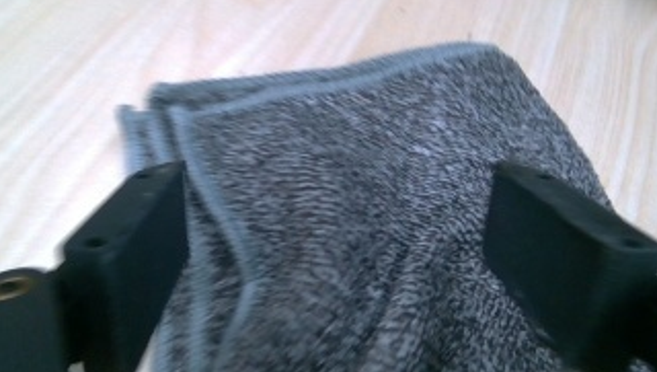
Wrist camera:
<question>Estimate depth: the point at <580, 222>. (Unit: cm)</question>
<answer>7.6</answer>
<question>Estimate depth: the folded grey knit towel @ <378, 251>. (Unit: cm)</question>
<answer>13.4</answer>
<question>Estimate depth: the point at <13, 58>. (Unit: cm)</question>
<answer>18.8</answer>
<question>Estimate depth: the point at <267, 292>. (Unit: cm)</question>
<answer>12.1</answer>
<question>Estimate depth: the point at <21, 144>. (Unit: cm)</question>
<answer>16.6</answer>
